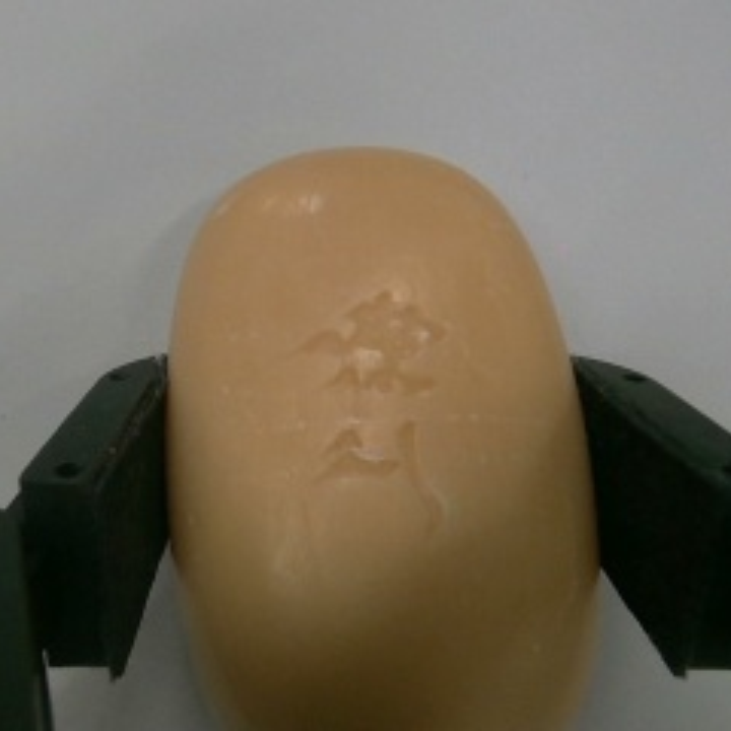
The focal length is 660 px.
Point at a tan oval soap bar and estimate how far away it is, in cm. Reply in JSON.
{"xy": [382, 497], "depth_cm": 7.1}
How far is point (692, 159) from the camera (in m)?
0.123
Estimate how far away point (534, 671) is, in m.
0.071
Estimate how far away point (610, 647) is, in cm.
9.4
